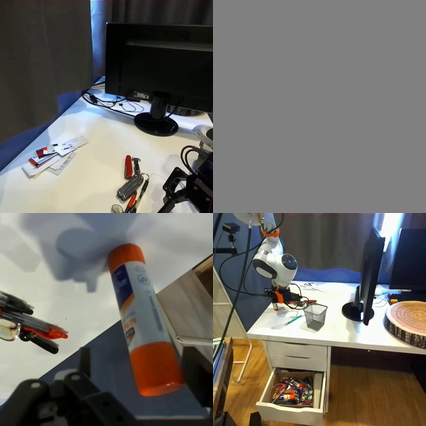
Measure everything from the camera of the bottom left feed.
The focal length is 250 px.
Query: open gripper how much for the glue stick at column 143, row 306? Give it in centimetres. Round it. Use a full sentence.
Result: The real width of the glue stick at column 143, row 306 is roughly 3 centimetres.
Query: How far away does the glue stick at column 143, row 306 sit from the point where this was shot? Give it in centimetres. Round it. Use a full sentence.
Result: Looking through the camera, the glue stick at column 143, row 306 is about 15 centimetres away.
